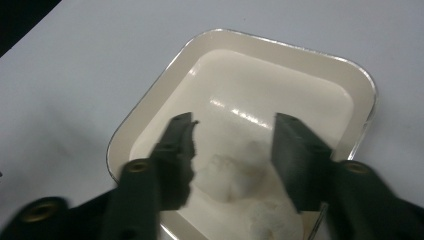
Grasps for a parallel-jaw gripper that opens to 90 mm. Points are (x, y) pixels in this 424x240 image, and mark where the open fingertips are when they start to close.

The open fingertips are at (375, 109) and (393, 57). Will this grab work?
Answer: No

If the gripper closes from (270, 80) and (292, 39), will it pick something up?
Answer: Yes

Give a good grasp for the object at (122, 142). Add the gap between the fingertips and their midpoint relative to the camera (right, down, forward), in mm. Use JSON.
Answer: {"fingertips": [[301, 87], [350, 58]], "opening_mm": 40, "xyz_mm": [82, -34, 155]}

